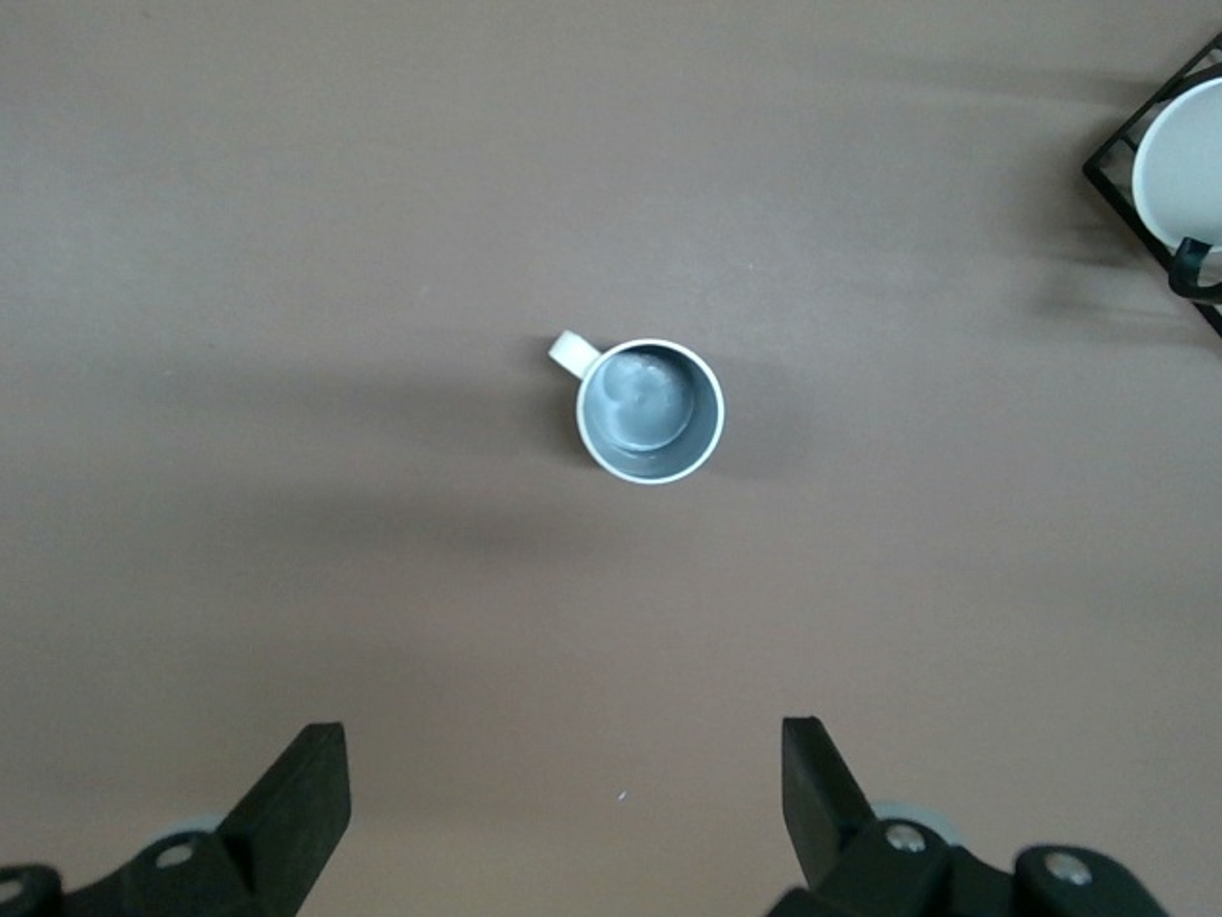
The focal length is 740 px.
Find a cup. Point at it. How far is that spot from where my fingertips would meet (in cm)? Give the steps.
Where the fingertips would meet: at (567, 730), depth ≈ 16.4 cm
Cup: at (1177, 167), depth ≈ 40.7 cm
Forward = object depth − fingertip depth = 40.7 − 16.4 = 24.3 cm
Right of the fingertips ≈ 32.3 cm
Down from the fingertips ≈ -22.3 cm
Straight-line distance = √(forward² + right² + down²) = √(24.3² + 32.3² + (-22.3)²) = 46.2 cm
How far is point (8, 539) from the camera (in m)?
0.53
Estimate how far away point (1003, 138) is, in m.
0.48
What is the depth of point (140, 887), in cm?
9.7
